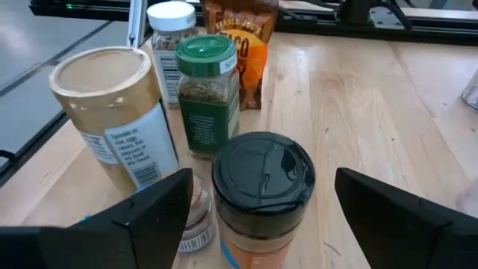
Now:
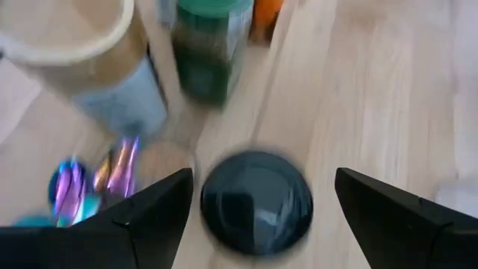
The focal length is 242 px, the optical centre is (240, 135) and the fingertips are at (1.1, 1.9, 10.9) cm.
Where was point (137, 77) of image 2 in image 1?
[153, 115]
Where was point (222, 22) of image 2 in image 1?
[214, 66]
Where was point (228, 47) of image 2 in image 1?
[222, 89]
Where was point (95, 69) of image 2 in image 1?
[121, 101]
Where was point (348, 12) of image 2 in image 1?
[319, 78]
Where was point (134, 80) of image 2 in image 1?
[150, 117]
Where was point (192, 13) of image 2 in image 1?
[192, 62]
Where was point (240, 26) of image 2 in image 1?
[230, 70]
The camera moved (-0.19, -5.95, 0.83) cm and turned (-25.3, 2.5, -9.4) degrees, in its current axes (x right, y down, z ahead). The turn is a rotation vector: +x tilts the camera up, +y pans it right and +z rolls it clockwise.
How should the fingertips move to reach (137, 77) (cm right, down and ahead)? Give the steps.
In image 1: (153, 115)
Lens distortion: small
Without the rotation = (153, 115) rotated by (25.3, -2.5, 9.4) degrees = (140, -25)
Disparity in y = -25 - 77 = -102 px
Pixels from centre = -25 - 135 = -160 px
Depth = (focal length * move down - pixels from centre * move ahead) / disparity = (242 * (-5.95) - (-160) * 0.83) / (-102) = (-1439.9 - (-132.8)) / (-102) = -1307.1 / (-102) = 12.8 cm
Right of the camera = (x - centre x) * depth / focal length = (137 - 240) * 12.8 / 242 = -5.4 cm
Down from the camera = (y - centre y) * depth / focal length = (77 - 135) * 12.8 / 242 = -3.1 cm
From the fingertips = (right, down, depth) - fingertips = (-5.4, -3.1, 12.8) - (1.1, 1.9, 10.9) = (-6.5, -5.0, 1.9) cm
Would closing now pinch that exact spot? no
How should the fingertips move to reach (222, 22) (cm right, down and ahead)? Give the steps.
In image 1: (214, 66)
Lens distortion: small
Without the rotation = (214, 66) rotated by (25.3, -2.5, 9.4) degrees = (220, -83)
Disparity in y = -83 - 22 = -105 px
Pixels from centre = -83 - 135 = -218 px
Depth = (focal length * move down - pixels from centre * move ahead) / disparity = (242 * (-5.95) - (-218) * 0.83) / (-105) = (-1439.9 - (-180.94)) / (-105) = -1258.96 / (-105) = 12.0 cm
Right of the camera = (x - centre x) * depth / focal length = (222 - 240) * 12.0 / 242 = -0.9 cm
Down from the camera = (y - centre y) * depth / focal length = (22 - 135) * 12.0 / 242 = -5.6 cm
From the fingertips = (right, down, depth) - fingertips = (-0.9, -5.6, 12.0) - (1.1, 1.9, 10.9) = (-2.0, -7.5, 1.1) cm
Would closing now pinch that exact spot? no
